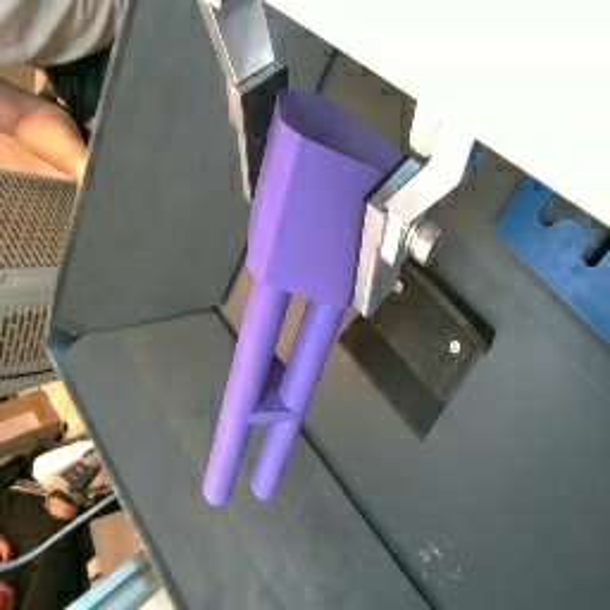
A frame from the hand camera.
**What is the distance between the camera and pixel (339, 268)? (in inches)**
4.8 in

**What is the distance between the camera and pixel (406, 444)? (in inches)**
16.7 in

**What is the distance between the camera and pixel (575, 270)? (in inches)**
11.5 in

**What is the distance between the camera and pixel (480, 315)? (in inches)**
14.8 in

